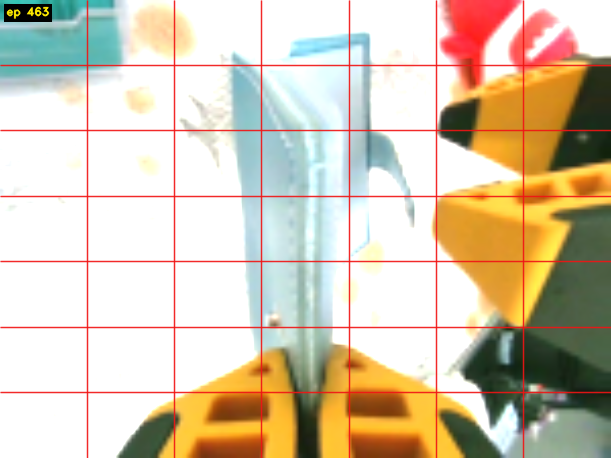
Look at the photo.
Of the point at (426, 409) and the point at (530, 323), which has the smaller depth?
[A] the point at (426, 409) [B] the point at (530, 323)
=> [A]
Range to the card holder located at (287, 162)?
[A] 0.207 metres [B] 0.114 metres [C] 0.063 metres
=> [C]
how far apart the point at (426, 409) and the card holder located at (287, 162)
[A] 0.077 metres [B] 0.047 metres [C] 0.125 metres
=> [B]
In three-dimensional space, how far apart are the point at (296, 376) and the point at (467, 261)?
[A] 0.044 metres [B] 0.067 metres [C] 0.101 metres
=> [B]
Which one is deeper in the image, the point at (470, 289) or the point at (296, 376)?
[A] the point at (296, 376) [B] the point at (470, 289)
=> [B]
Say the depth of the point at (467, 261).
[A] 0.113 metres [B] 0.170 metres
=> [A]
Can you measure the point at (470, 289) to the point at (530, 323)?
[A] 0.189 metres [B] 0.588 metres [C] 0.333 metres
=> [C]
